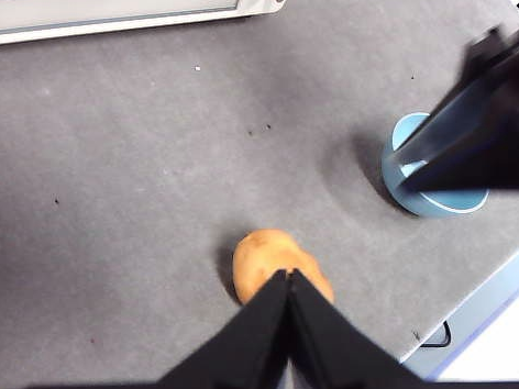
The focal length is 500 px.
Which half of the photo would you search to find the part of the blue bowl at column 446, row 203, left or right? Return JSON.
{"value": "right"}
Swinging the camera left or right would put the blue bowl at column 446, row 203 farther from the centre of view. Which is it? Return JSON.
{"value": "left"}
